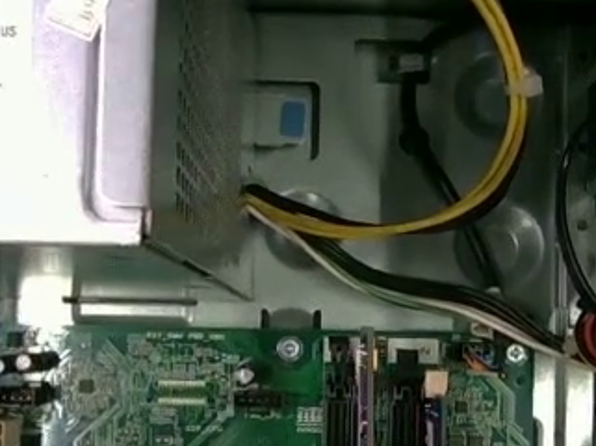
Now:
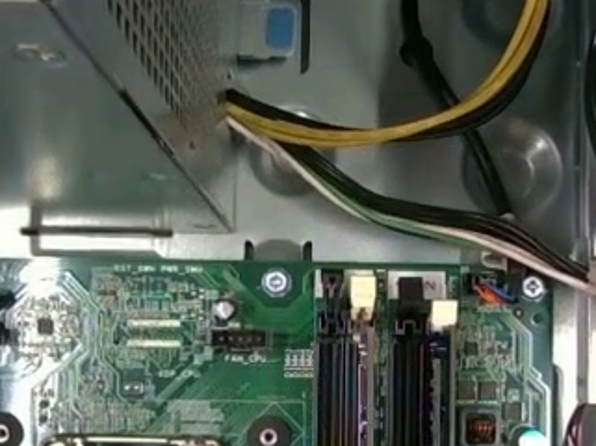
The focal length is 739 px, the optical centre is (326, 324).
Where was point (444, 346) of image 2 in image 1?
[436, 410]
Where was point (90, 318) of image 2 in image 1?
[126, 379]
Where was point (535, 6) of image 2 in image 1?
[513, 136]
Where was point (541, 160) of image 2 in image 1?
[525, 237]
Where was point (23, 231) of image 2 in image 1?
[65, 299]
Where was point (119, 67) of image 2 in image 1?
[182, 247]
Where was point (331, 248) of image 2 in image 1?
[337, 315]
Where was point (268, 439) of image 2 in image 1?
out of view
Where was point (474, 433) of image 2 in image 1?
out of view
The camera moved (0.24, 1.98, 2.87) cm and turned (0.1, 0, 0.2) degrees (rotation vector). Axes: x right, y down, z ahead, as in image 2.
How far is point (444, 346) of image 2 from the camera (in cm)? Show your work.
Same point in image 1: (436, 410)
Lens distortion: small
Without the rotation = (436, 410) rotated by (-0.1, 0, -0.2) degrees = (436, 411)
Parallax in y = 411 - 346 = 65 px
Pixels from centre = 411 - 324 = 87 px
Depth = (focal length * move down - pixels from centre * move ahead) / parallax = (739 * 1.98 - 87 * 2.87) / 65 = (1463.22 - 249.69) / 65 = 1213.53 / 65 = 18.7 cm
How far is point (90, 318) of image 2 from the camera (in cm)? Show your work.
Same point in image 1: (126, 379)
Lens distortion: small
Without the rotation = (126, 379) rotated by (-0.1, 0, -0.2) degrees = (126, 381)
Parallax in y = 381 - 318 = 63 px
Pixels from centre = 381 - 324 = 57 px
Depth = (focal length * move down - pixels from centre * move ahead) / parallax = (739 * 1.98 - 57 * 2.87) / 63 = (1463.22 - 163.59) / 63 = 1299.63 / 63 = 20.6 cm
